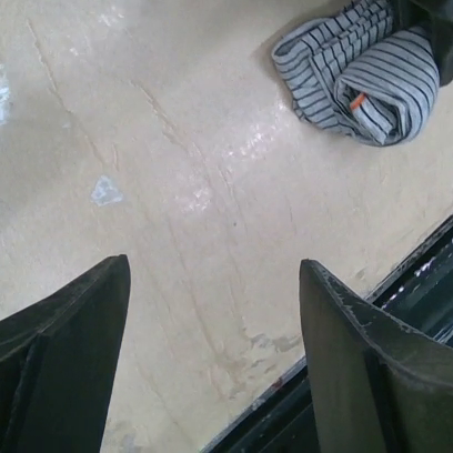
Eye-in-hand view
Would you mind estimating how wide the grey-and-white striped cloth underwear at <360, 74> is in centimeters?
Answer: About 8.4 cm across.
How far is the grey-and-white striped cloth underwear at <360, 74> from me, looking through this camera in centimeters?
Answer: It's roughly 26.8 cm from the lens.
